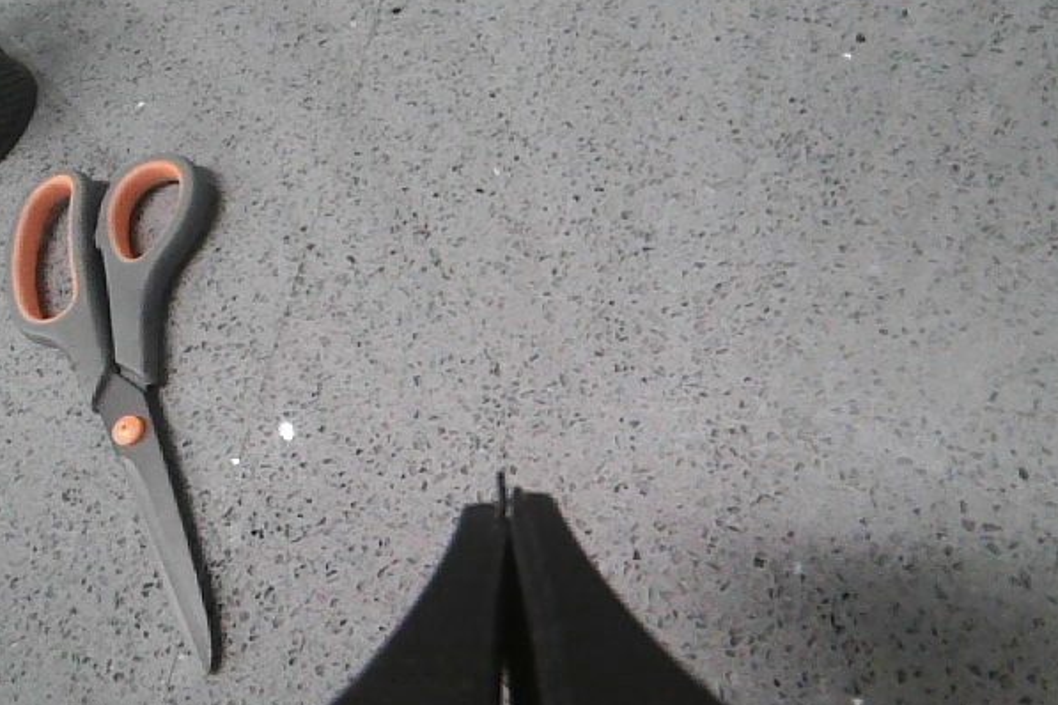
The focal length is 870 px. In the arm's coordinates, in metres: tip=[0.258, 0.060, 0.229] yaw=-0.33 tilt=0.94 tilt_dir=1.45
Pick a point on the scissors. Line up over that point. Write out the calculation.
Scissors: at (108, 328)
Where the gripper would land: (644, 694)
Offset right in the picture ≈ -0.166 m
Offset up in the picture ≈ 0.125 m
Picture right, in the arm's axes = (cos(yaw), sin(yaw)) = (cos(-0.33), sin(-0.33)) = (0.946, -0.324)
Picture up, in the arm's axes = (-sin(yaw), cos(yaw)) = (0.324, 0.946)
Move = offset right × picture right + offset up × picture up = -0.166 × (0.946, -0.324) + 0.125 × (0.324, 0.946) = (-0.117, 0.172) m
New position = tip + move = (0.258, 0.060) + (-0.117, 0.172) = (0.141, 0.232) m
Length of the move = √((-0.117)² + 0.172²) = 0.208 m
Lined up before moving (within 0.02 m)? 0.208 ≥ 0.02, so no
